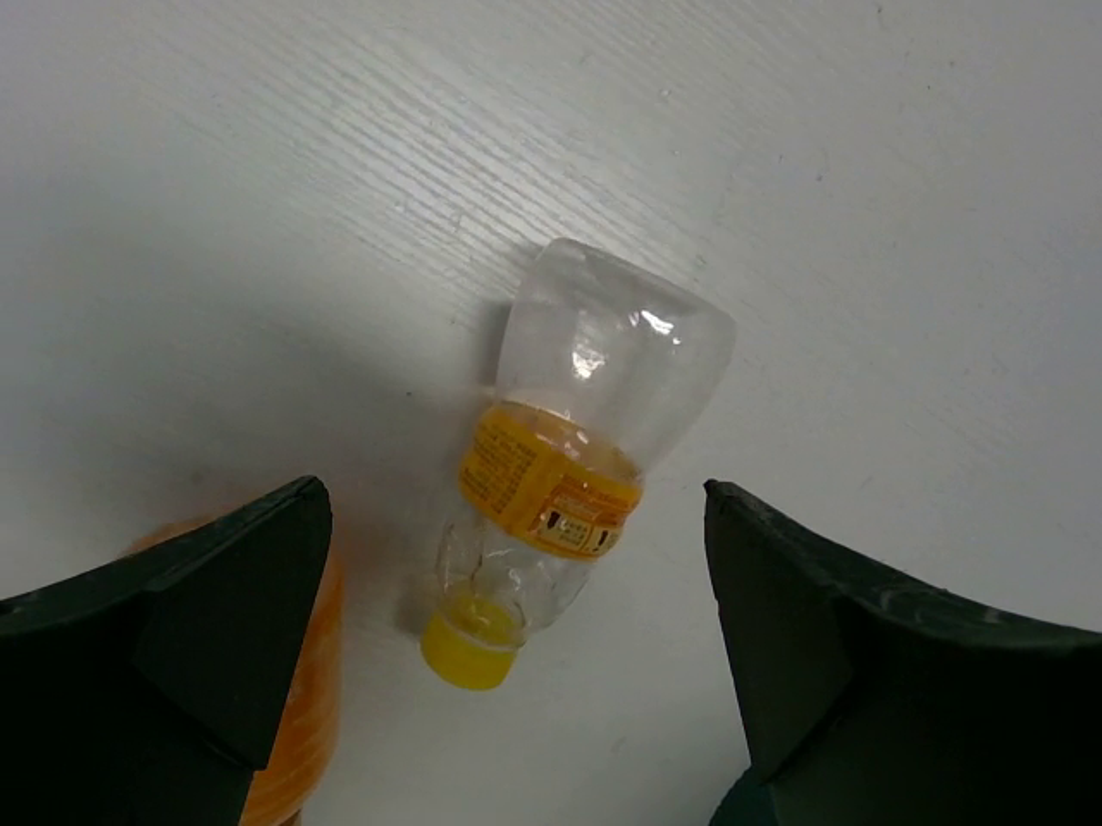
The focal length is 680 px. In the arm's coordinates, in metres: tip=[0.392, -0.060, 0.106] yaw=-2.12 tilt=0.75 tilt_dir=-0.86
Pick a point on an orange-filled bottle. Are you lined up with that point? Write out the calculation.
Orange-filled bottle: pixel (303, 747)
Spot straight below the gripper: (466, 440)
Error right in the picture ≈ -0.052 m
Error up in the picture ≈ -0.085 m
Picture right, in the arm's axes = (cos(yaw), sin(yaw)) = (cos(-2.12), sin(-2.12)) = (-0.522, -0.853)
Picture up, in the arm's axes = (-sin(yaw), cos(yaw)) = (0.853, -0.522)
Move = error right × picture right + error up × picture up = -0.052 × (-0.522, -0.853) + (-0.085) × (0.853, -0.522) = (-0.045, 0.089) m
Goal = tip + move = (0.392, -0.060) + (-0.045, 0.089) = (0.347, 0.029) m
Length of the move = √((-0.045)² + 0.089²) = 0.100 m
Lined up (within 0.02 m)? 0.100 ≥ 0.02, so no
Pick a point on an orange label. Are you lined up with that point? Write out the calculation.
Orange label: pixel (569, 508)
Spot straight below the gripper: (466, 440)
Error right in the picture ≈ 0.025 m
Error up in the picture ≈ -0.016 m
Picture right, in the arm's axes = (cos(yaw), sin(yaw)) = (cos(-2.12), sin(-2.12)) = (-0.522, -0.853)
Picture up, in the arm's axes = (-sin(yaw), cos(yaw)) = (0.853, -0.522)
Move = error right × picture right + error up × picture up = 0.025 × (-0.522, -0.853) + (-0.016) × (0.853, -0.522) = (-0.027, -0.013) m
Goal = tip + move = (0.392, -0.060) + (-0.027, -0.013) = (0.365, -0.073) m
Length of the move = √((-0.027)² + (-0.013)²) = 0.030 m
Lined up (within 0.02 m)? 0.030 ≥ 0.02, so no
